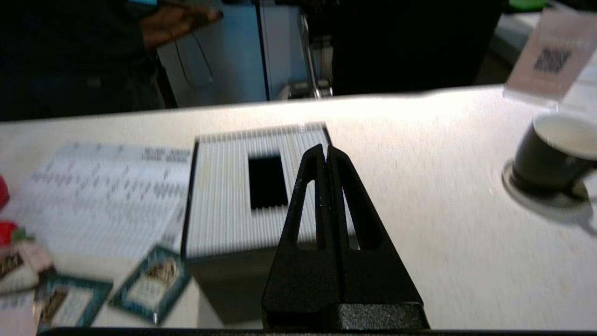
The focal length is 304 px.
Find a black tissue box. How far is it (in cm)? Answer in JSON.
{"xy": [254, 187], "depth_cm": 25.6}
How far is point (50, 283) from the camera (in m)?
0.339
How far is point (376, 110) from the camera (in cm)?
58.7
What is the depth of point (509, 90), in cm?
62.1
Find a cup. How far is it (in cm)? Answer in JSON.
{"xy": [546, 158], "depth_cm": 37.9}
